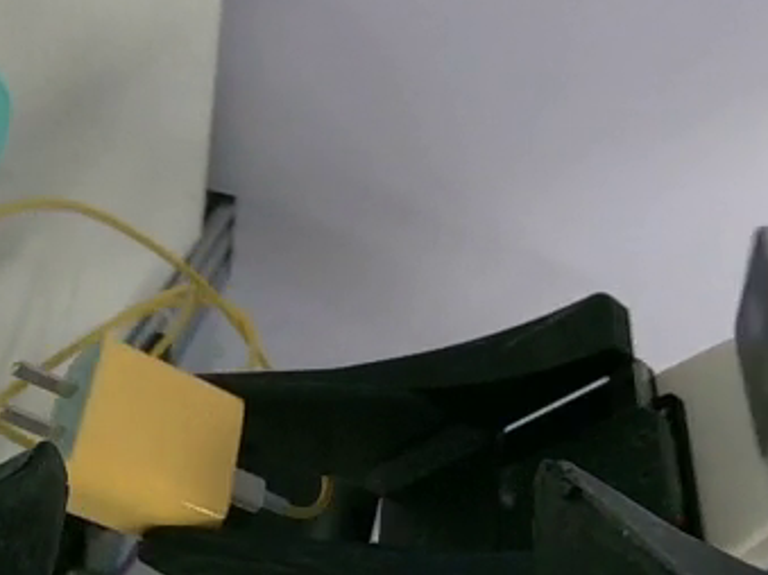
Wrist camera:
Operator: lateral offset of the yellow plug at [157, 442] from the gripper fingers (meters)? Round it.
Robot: 0.04 meters left
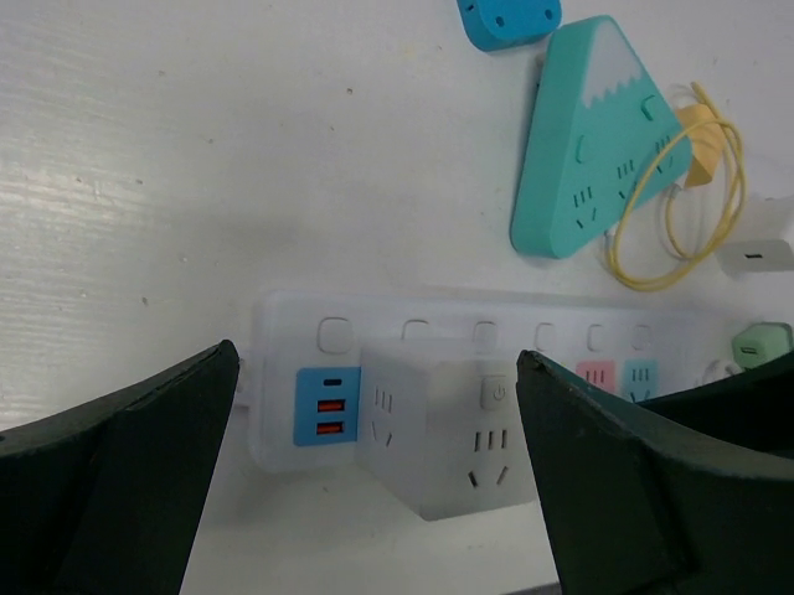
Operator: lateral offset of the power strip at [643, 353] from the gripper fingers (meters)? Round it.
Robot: 0.17 meters right
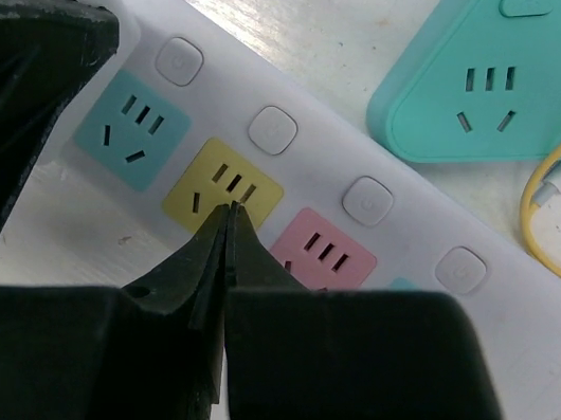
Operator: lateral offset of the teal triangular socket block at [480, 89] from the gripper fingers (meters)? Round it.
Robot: 0.08 meters right
